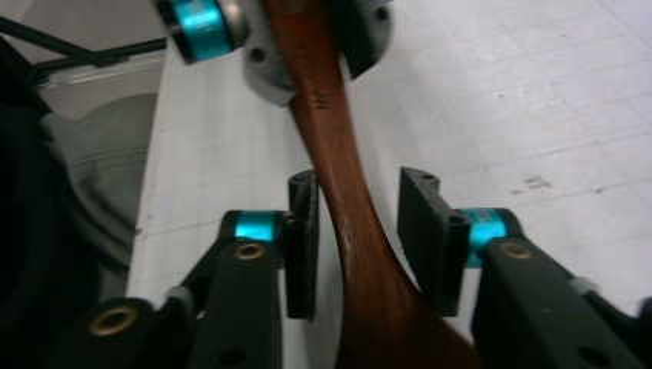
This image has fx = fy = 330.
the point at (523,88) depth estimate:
15.7cm
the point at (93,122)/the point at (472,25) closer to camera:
The point at (472,25)
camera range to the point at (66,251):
20.4cm
